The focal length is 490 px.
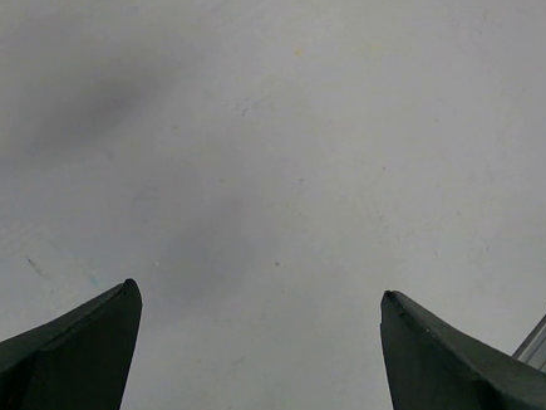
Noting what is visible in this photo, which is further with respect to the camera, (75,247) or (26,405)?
(75,247)

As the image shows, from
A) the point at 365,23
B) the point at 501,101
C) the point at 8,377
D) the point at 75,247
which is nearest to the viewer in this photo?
the point at 8,377

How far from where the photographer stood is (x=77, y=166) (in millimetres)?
289

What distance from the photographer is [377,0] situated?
15.43 inches

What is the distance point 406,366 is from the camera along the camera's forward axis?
0.118m

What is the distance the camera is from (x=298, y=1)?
0.356 m

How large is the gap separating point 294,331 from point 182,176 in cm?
15.0

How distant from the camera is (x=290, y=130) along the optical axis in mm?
361

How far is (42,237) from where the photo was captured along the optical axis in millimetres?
282

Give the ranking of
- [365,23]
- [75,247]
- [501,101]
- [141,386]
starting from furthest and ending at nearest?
[501,101] → [365,23] → [141,386] → [75,247]

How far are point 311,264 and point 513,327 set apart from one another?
0.292 metres

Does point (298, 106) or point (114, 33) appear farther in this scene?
point (298, 106)

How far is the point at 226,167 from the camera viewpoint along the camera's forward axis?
33.8 centimetres

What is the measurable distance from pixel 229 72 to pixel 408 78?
0.166 m

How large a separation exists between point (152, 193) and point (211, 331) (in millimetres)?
106

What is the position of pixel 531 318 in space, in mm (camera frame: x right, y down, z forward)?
(295, 129, 544)

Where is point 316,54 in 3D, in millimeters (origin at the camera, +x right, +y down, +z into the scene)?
(32, -109, 367)

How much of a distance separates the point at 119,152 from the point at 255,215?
10.3 centimetres

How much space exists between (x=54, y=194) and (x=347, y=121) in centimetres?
21.8

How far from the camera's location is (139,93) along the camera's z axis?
0.304 m

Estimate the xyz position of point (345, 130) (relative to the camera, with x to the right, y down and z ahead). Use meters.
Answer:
(0.057, -0.058, 0.387)

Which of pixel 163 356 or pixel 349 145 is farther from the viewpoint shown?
pixel 349 145

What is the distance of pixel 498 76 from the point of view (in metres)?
0.474
